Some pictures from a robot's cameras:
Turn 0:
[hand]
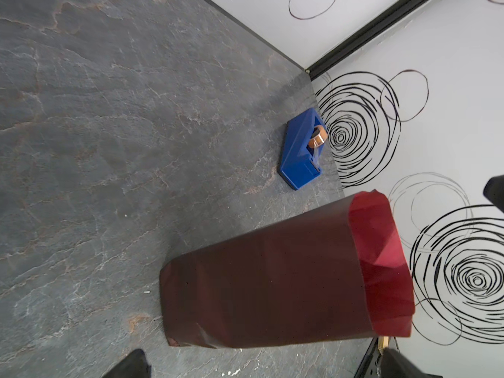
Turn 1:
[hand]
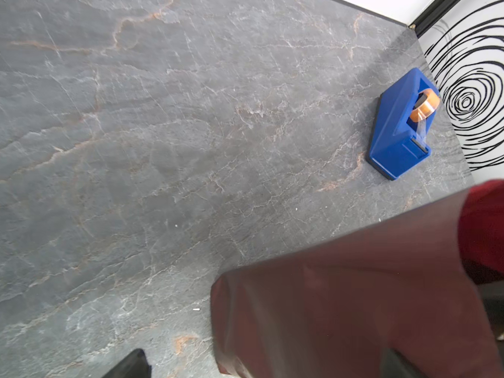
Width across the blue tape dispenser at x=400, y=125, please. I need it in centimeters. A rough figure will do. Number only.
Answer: 8
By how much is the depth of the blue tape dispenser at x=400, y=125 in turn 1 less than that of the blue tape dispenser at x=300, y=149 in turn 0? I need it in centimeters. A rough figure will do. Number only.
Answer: 11
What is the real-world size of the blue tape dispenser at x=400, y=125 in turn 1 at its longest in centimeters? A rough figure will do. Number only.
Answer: 17
